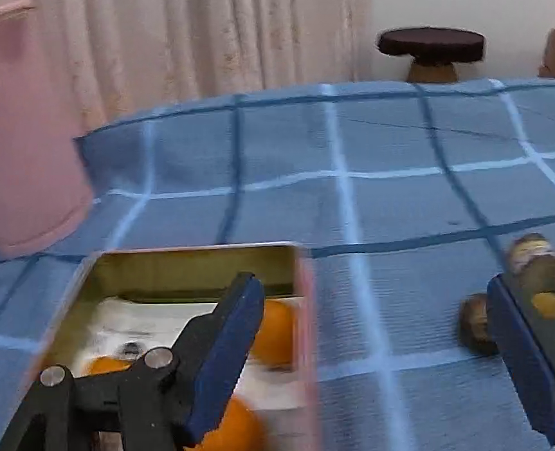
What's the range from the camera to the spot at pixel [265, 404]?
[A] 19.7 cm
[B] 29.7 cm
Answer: A
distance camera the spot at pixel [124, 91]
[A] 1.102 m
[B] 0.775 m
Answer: A
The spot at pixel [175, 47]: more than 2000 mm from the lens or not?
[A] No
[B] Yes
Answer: A
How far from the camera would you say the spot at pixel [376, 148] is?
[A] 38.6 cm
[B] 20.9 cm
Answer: A
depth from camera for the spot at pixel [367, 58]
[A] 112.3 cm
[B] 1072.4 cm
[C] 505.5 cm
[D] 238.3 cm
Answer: D
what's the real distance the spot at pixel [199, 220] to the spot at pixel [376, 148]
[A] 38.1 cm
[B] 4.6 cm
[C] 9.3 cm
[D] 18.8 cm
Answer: D
